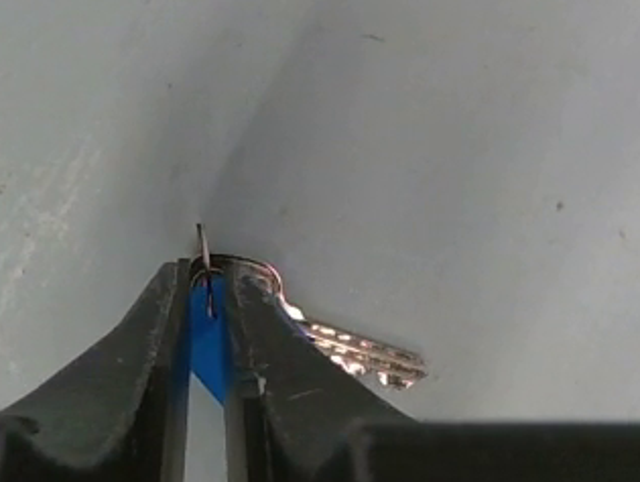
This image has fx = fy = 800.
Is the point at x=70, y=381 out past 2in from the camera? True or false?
true

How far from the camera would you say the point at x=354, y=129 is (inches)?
6.4in

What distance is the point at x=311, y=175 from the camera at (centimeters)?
16.2cm

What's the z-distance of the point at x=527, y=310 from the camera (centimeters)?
17.1cm

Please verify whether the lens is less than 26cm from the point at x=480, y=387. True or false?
true

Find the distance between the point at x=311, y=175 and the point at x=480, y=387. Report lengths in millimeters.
56mm

